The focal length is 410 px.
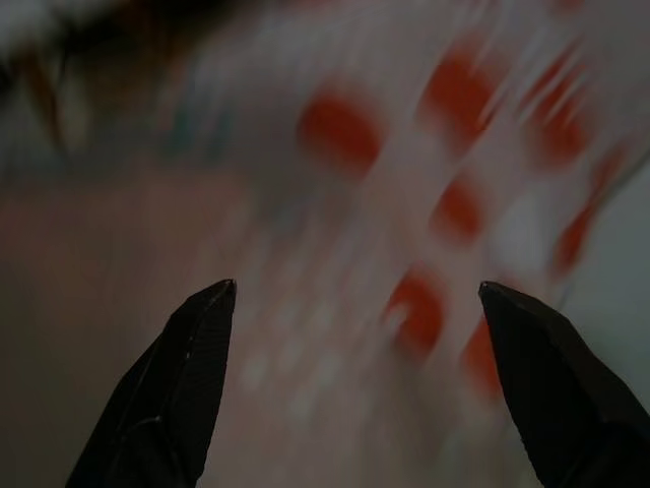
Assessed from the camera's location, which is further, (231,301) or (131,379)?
(231,301)

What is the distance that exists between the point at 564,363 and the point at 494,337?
0.124 feet

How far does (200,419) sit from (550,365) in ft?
0.226

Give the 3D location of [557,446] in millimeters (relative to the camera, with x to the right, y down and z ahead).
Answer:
(45, 40, 79)

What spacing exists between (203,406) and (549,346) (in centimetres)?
6.9

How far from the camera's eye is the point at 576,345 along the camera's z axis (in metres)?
0.078

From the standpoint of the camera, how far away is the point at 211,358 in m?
0.091

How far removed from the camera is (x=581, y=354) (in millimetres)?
76

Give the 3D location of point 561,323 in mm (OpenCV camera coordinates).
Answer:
(49, 18, 85)

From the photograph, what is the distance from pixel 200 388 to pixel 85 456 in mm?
22

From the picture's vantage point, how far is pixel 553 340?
0.257 ft

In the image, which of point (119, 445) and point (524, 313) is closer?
point (119, 445)

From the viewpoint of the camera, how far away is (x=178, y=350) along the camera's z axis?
0.079m

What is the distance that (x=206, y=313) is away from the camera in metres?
0.090

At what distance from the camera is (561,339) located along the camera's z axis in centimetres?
7.9

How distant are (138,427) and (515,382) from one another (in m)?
0.077

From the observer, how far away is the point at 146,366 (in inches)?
3.00

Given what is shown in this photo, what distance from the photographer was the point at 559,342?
78 mm

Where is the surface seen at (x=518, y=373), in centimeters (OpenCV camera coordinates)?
(4.2, 3.0, 9.0)

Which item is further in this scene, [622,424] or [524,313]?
[524,313]

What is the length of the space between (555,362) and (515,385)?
0.76 inches
